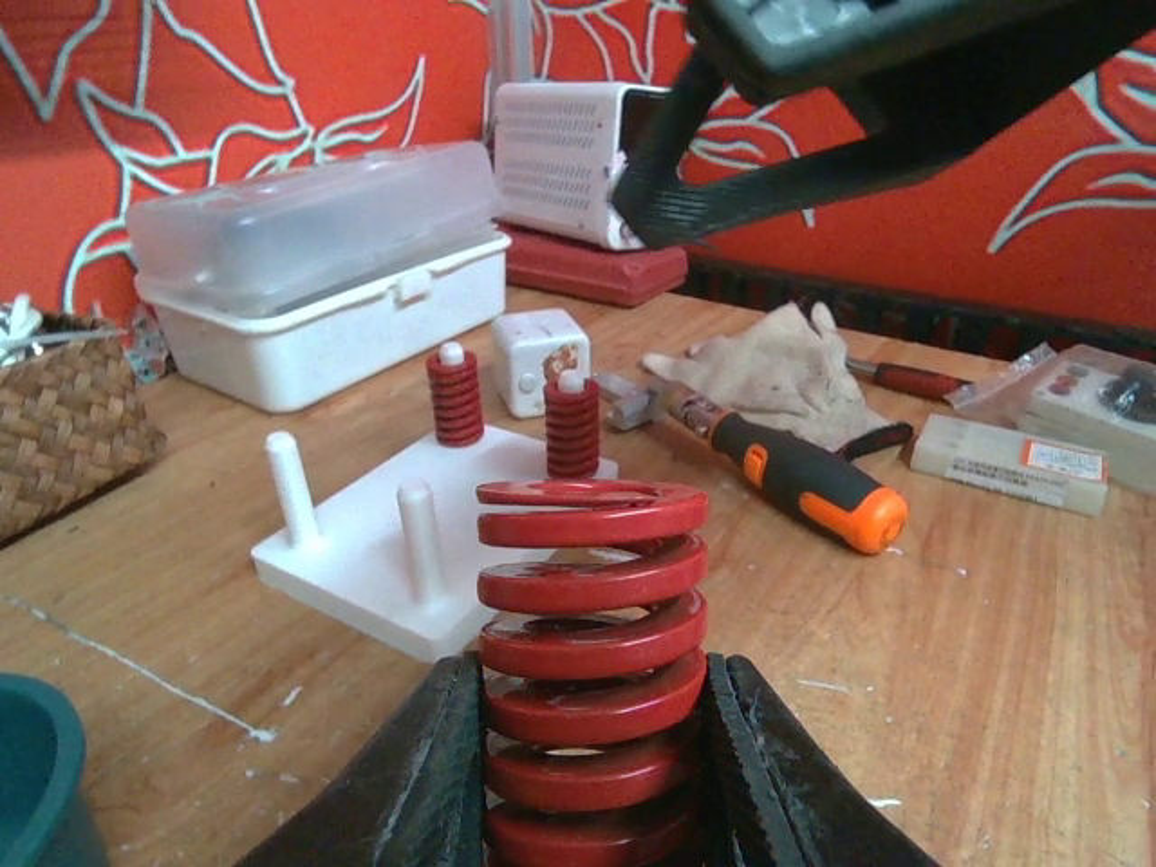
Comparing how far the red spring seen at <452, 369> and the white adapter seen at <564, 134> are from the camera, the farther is the white adapter.
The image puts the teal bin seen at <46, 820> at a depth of 16.9 cm.
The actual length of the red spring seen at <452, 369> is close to 6.1 cm.
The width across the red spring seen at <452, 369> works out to 2.7 cm.
